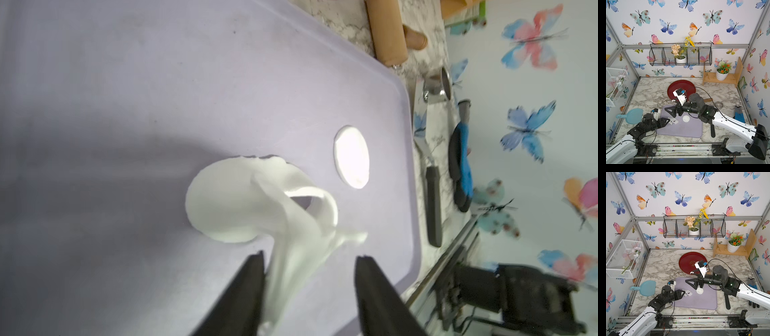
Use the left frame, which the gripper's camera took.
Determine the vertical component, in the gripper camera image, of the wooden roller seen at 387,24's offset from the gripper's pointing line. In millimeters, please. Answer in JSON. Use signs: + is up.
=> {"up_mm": 79}
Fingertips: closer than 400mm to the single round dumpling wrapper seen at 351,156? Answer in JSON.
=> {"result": true}
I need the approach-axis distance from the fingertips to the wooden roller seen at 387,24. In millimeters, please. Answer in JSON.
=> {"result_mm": 269}
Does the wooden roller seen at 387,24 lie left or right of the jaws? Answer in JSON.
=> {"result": "right"}
